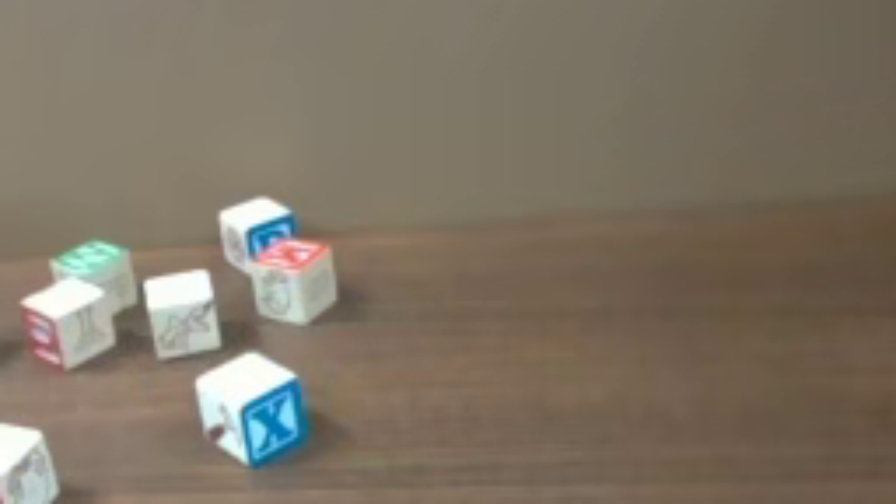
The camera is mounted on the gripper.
Operator: From this photo, how wide is the white cube at [253, 393] in mm? A rough figure will do. Answer in a sentence.
Robot: The breadth of the white cube at [253, 393] is about 42 mm.
